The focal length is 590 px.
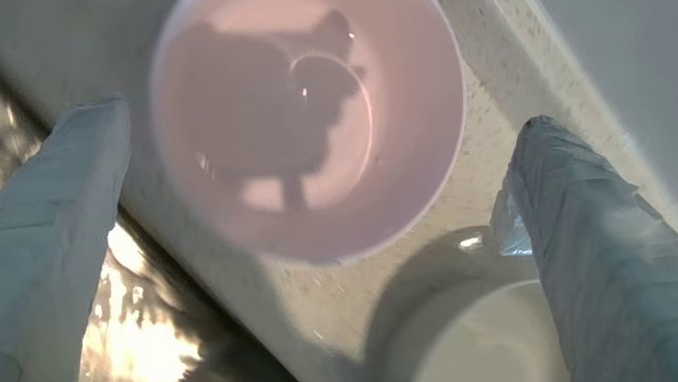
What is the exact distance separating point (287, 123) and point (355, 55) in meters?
0.043

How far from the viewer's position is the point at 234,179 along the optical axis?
0.816 feet

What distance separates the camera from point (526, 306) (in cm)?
29.3

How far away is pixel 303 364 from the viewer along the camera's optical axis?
0.863ft

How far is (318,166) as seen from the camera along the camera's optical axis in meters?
0.261

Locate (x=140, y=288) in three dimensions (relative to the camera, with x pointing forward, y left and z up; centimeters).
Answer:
(24.9, 8.6, -4.2)

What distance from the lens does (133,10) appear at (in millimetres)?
231

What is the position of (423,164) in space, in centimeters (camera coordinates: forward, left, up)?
(27.7, -3.7, 1.2)

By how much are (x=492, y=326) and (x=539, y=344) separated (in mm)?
29

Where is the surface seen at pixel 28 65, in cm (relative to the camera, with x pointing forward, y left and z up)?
(22.0, 12.4, 5.0)

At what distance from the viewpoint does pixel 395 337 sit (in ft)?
0.909

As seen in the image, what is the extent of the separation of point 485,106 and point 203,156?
133 mm

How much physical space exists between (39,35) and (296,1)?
10.7 cm

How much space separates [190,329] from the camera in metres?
0.259

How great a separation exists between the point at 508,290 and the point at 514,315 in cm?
1.5

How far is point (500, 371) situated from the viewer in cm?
29.5

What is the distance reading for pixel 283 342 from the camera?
0.851ft

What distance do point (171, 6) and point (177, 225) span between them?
0.298 ft
